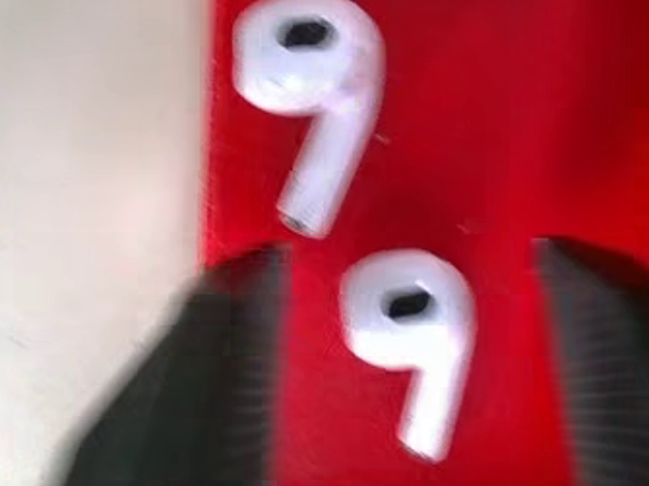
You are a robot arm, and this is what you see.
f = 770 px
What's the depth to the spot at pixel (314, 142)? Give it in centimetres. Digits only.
11.8

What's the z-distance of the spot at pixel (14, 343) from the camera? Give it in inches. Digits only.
5.2

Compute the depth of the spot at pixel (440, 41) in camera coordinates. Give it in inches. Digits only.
4.6

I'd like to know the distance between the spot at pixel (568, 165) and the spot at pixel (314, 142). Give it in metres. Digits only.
0.040

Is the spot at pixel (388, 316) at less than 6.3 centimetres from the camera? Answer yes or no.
no

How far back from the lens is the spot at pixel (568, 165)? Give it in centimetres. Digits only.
11.7

